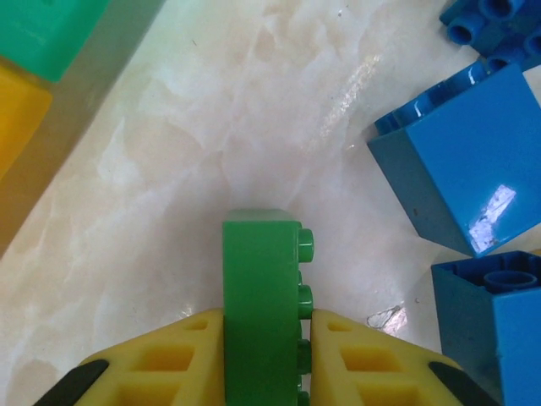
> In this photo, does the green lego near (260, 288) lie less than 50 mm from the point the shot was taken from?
No
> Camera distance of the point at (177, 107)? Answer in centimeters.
I'd estimate 11.2 cm.
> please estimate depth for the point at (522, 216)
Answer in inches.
About 3.2 in.
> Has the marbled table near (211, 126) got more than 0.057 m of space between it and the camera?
Yes
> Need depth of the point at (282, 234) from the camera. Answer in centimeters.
Somewhere near 8.4 cm.
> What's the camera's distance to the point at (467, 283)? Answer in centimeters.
9.7 cm from the camera.
